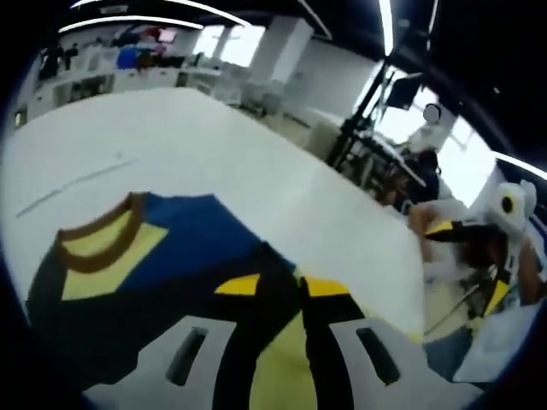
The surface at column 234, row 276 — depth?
6.5 inches or so.
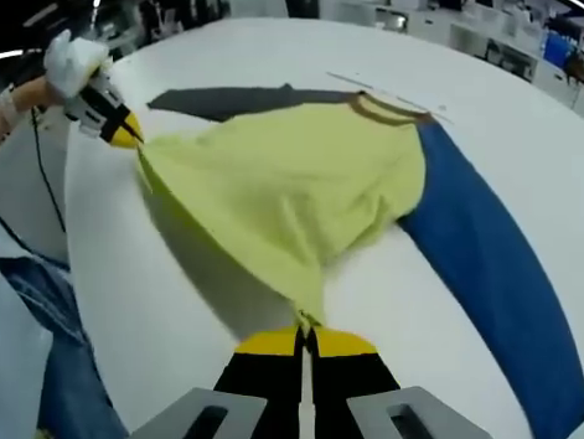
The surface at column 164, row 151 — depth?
12.4 inches or so.
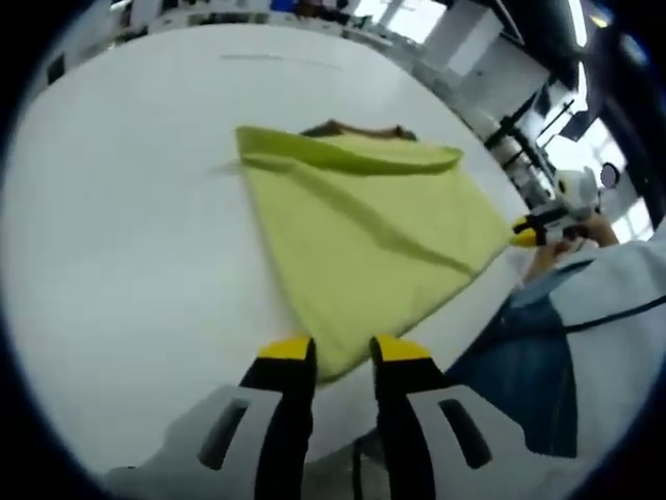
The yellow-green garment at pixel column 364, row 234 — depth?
6.8 inches or so.
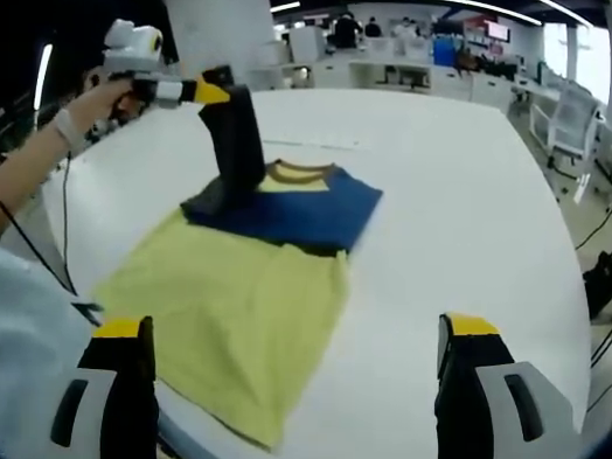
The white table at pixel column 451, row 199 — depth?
14.2 inches or so.
